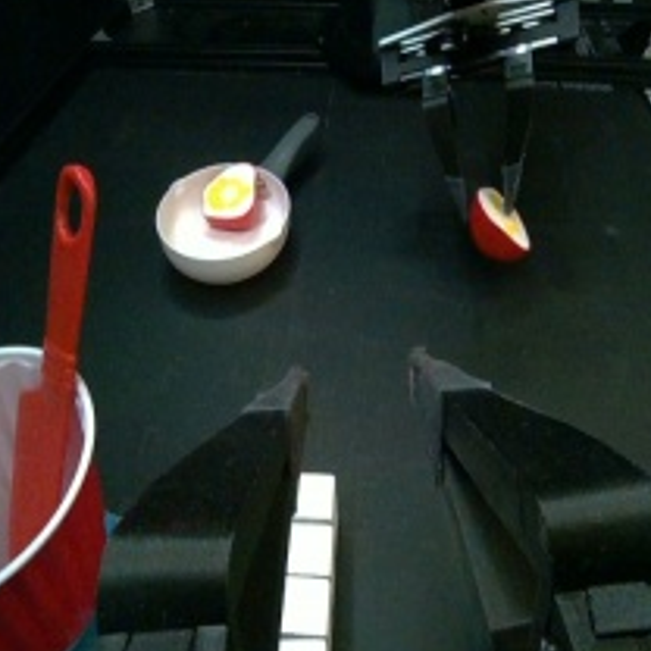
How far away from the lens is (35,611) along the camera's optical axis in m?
0.23

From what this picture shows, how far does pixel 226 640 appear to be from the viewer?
0.06 meters

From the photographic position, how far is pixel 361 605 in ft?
0.95

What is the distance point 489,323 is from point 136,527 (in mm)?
372

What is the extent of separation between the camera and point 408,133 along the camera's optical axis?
0.58m

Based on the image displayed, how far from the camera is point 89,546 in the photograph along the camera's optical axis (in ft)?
0.79

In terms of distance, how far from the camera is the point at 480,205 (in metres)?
0.41

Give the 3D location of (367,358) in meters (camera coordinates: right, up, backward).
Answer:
(0.034, -0.020, -0.394)

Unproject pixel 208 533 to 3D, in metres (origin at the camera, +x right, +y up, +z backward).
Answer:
(-0.016, -0.022, -0.069)

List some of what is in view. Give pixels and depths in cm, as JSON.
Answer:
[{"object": "pan", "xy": [220, 264], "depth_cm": 42.5}]

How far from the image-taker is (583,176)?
1.674 ft

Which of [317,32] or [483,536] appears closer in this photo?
[483,536]

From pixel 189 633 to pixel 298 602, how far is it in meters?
0.20

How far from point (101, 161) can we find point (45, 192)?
6.5 centimetres

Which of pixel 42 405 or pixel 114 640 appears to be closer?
pixel 114 640

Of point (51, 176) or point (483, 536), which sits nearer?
point (483, 536)

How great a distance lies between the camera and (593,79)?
628 millimetres

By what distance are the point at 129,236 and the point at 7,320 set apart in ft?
0.39
